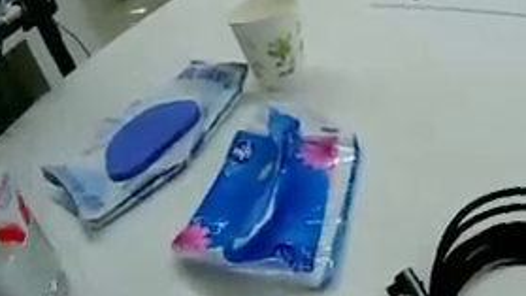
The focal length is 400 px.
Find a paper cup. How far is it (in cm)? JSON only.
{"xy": [266, 25], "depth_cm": 34.6}
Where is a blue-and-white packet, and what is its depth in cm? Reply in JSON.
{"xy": [149, 142], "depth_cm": 35.0}
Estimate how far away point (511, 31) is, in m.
0.404
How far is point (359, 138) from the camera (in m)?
0.313
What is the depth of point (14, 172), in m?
0.386
